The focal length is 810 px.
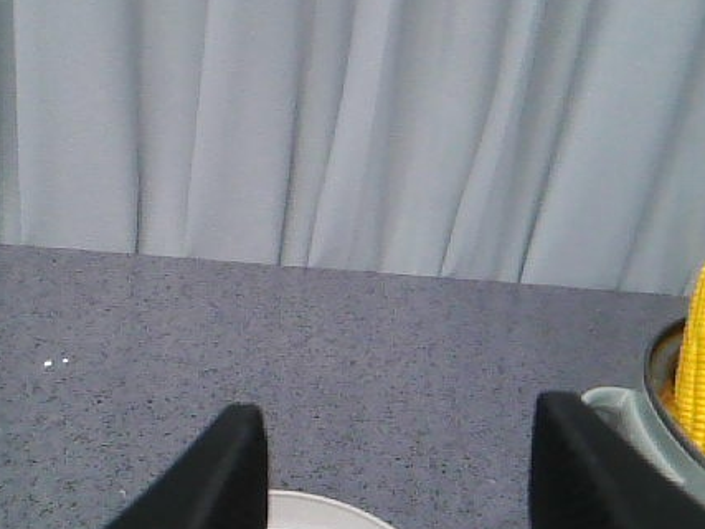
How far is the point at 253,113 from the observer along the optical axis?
70.8 cm

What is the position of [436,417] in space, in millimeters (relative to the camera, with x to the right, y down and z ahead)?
(61, 111, 596)

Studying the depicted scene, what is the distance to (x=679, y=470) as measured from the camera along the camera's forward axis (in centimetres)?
37.0

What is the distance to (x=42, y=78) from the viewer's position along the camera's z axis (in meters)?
0.676

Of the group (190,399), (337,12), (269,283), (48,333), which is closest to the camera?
(190,399)

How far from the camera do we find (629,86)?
72.2 centimetres

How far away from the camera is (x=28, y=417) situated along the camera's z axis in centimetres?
54.3

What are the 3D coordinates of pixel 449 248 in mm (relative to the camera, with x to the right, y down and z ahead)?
(95, -15, 793)

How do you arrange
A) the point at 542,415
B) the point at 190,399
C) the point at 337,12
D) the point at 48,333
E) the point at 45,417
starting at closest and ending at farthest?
the point at 542,415
the point at 45,417
the point at 190,399
the point at 48,333
the point at 337,12

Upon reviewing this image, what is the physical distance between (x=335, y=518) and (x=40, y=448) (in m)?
0.192

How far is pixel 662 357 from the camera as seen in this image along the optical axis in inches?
17.58

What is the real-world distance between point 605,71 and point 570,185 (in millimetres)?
110

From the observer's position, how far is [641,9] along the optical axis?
69.4 cm

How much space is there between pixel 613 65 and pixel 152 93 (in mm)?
404

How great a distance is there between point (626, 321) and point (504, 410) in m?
0.219

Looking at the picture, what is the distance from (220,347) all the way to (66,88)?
249mm

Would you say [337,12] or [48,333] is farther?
[337,12]

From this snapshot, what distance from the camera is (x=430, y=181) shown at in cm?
76.9

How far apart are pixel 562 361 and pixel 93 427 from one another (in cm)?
37.4

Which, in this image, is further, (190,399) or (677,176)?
(677,176)

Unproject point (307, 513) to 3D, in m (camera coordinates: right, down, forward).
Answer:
(-0.025, 0.139, 0.463)

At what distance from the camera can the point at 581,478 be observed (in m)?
0.095

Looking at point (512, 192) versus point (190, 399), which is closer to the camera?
point (190, 399)
